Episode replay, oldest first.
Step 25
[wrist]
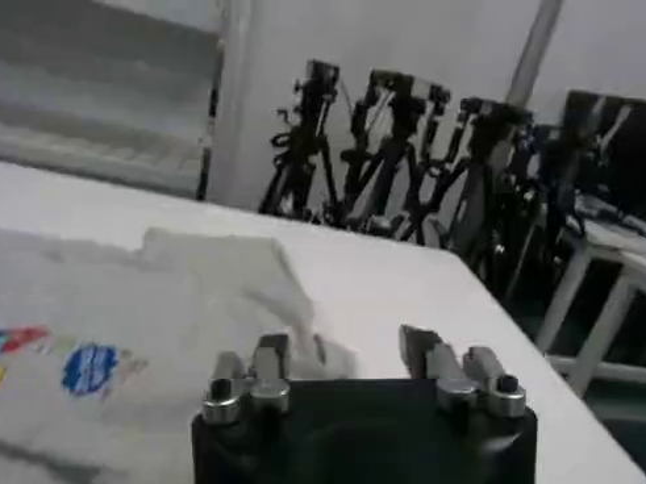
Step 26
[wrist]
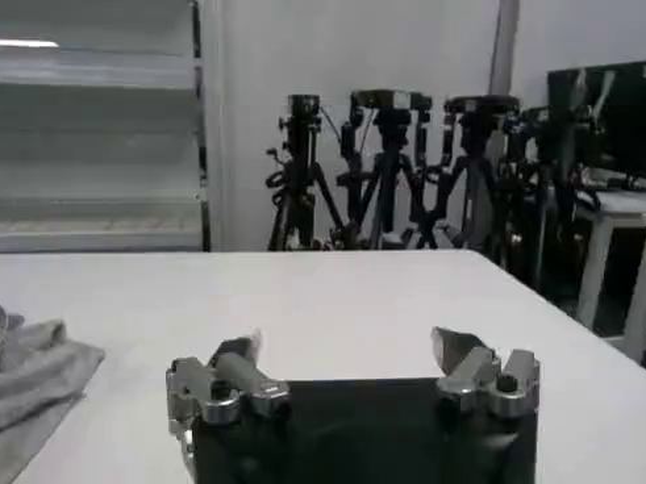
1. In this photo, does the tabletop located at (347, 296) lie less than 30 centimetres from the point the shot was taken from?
No
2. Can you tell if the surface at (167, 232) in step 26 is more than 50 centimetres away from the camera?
Yes
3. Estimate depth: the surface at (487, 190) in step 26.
Approximately 133.5 centimetres.
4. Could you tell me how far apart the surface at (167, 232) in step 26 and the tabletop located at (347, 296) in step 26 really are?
I'd say 65.7 centimetres.
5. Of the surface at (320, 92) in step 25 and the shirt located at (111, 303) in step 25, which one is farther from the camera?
My answer is the surface at (320, 92) in step 25.
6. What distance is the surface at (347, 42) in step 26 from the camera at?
Depth: 158.7 centimetres.
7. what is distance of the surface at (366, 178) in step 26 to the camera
Maybe 122.6 centimetres.
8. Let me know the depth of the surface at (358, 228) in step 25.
Looks like 130.1 centimetres.
